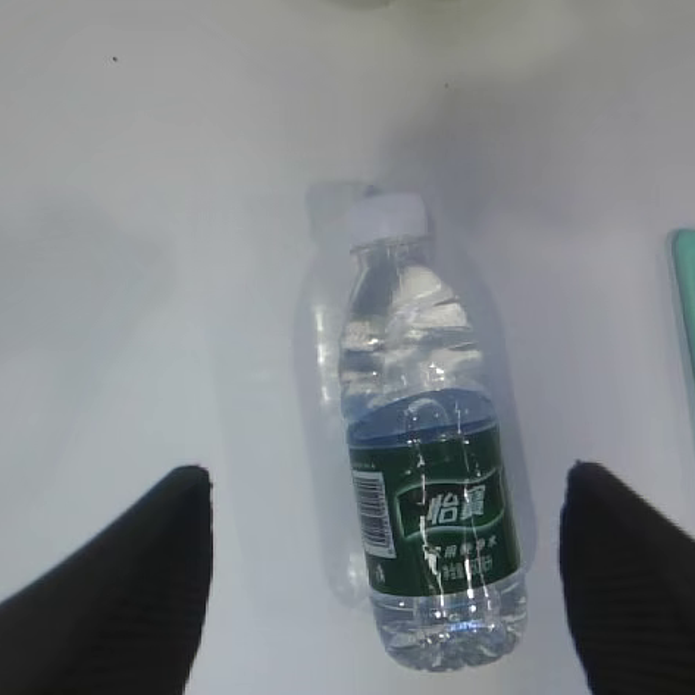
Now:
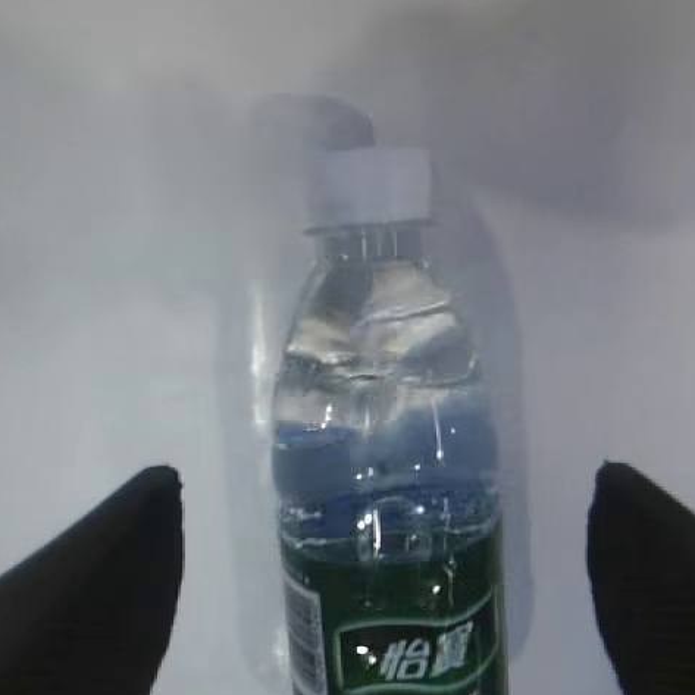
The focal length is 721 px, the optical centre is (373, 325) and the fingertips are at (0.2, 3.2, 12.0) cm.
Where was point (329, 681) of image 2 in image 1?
[394, 533]
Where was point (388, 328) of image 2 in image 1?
[410, 304]
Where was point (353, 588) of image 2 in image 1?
[403, 465]
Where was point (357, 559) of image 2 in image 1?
[404, 444]
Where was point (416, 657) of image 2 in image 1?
[450, 506]
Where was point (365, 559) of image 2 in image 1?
[409, 443]
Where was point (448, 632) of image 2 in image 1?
[469, 489]
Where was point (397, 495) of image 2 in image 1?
[426, 402]
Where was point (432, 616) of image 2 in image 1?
[457, 477]
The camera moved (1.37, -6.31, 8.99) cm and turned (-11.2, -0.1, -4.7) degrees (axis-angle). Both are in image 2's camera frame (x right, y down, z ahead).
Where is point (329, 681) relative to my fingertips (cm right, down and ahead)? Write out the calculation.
Match in image 1: (394, 533)
Lens distortion: small
Corrected for the turn = (394, 533) rotated by (11.2, 0.1, 4.7) degrees = (384, 388)
Disparity in y = 388 - 681 = -293 px
Pixels from centre = 388 - 325 = 63 px
Depth = (focal length * move down - pixels from centre * move ahead) / disparity = (721 * (-6.31) - 63 * 8.99) / (-293) = (-4549.51 - 566.37) / (-293) = -5115.88 / (-293) = 17.5 cm
Right of the camera = (x - centre x) * depth / focal length = (329 - 373) * 17.5 / 721 = -1.1 cm
Down from the camera = (y - centre y) * depth / focal length = (681 - 325) * 17.5 / 721 = 8.6 cm
From the fingertips = (right, down, depth) - fingertips = (-1.1, 8.6, 17.5) - (0.2, 3.2, 12.0) = (-1.3, 5.4, 5.5) cm
If I closed now, would that point be between the fingertips? no
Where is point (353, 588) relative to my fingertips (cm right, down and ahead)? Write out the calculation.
Match in image 1: (403, 465)
Lens distortion: small
Corrected for the turn = (403, 465) rotated by (11.2, 0.1, 4.7) degrees = (398, 324)
Disparity in y = 324 - 588 = -264 px
Pixels from centre = 324 - 325 = -1 px
Depth = (focal length * move down - pixels from centre * move ahead) / disparity = (721 * (-6.31) - (-1) * 8.99) / (-264) = (-4549.51 - (-8.99)) / (-264) = -4540.52 / (-264) = 17.2 cm
Right of the camera = (x - centre x) * depth / focal length = (353 - 373) * 17.2 / 721 = -0.5 cm
Down from the camera = (y - centre y) * depth / focal length = (588 - 325) * 17.2 / 721 = 6.3 cm
From the fingertips = (right, down, depth) - fingertips = (-0.5, 6.3, 17.2) - (0.2, 3.2, 12.0) = (-0.7, 3.1, 5.2) cm
If I closed now, would that point be between the fingertips? no
